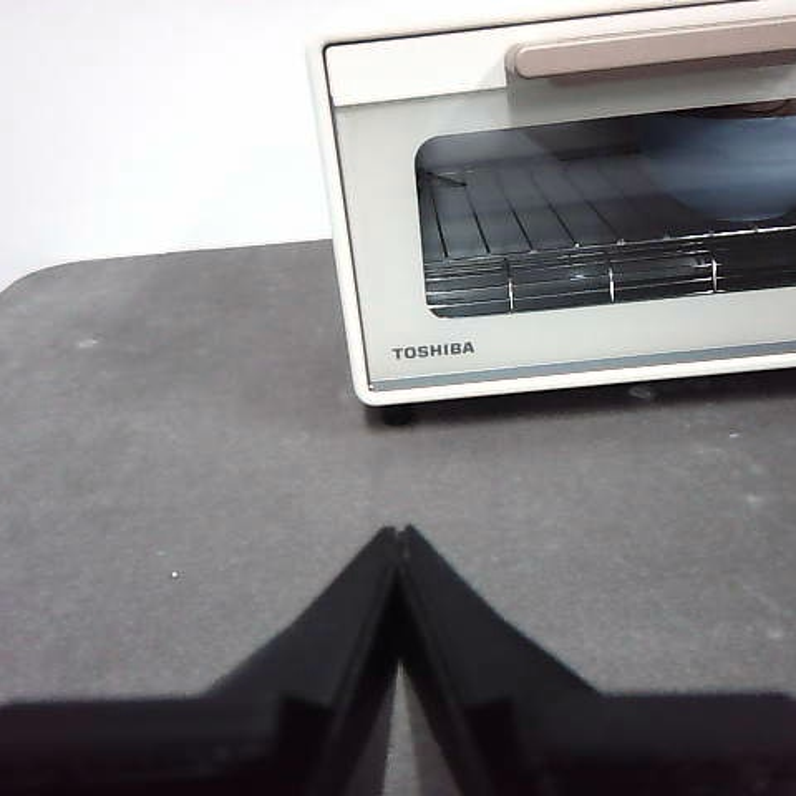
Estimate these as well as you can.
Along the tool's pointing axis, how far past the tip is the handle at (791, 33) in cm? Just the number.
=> 21.2
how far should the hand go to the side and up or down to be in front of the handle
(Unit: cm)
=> 14.8 to the right; 10.1 up
